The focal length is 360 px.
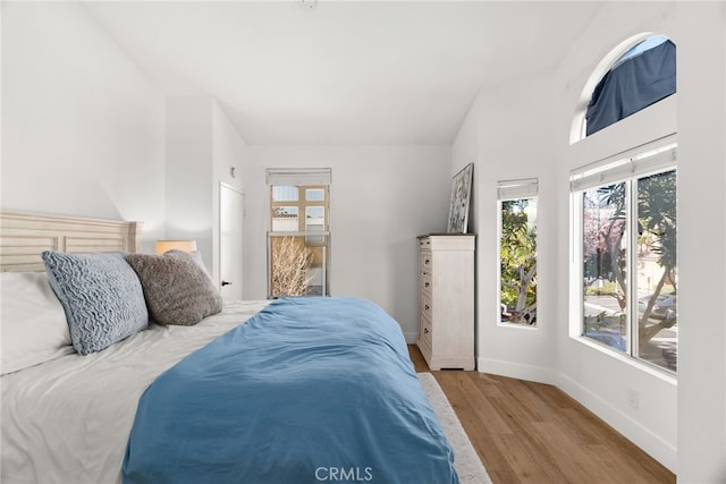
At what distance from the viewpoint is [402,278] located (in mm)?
4562

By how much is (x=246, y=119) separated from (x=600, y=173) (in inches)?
131

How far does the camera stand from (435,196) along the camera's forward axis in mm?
4578

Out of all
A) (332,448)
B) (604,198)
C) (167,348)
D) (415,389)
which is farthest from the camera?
(604,198)

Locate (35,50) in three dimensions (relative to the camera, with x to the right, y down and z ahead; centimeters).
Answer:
(-172, -101, 192)

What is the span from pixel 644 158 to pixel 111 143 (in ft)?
11.3

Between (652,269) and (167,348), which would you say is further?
(652,269)

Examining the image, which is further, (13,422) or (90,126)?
(90,126)

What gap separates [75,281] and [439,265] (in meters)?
2.79

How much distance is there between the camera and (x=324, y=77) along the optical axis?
10.3 feet

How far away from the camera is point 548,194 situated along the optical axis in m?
3.10

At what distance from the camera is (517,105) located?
10.6ft

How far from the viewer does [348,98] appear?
11.5 feet

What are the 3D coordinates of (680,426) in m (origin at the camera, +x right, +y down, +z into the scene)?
(0.73, 0.42, 0.84)

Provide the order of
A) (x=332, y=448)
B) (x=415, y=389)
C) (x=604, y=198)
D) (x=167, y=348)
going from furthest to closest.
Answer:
(x=604, y=198), (x=167, y=348), (x=415, y=389), (x=332, y=448)

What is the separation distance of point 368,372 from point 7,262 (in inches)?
69.5

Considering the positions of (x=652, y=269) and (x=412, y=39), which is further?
(x=412, y=39)

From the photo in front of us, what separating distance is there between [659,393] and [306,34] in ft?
10.1

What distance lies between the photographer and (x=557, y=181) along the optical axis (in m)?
3.07

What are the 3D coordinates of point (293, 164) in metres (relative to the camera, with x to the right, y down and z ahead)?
(-0.88, -0.97, 4.59)

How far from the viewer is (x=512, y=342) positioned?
3273 millimetres

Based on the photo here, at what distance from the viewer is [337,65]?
9.62 feet

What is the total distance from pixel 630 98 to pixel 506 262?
5.17ft
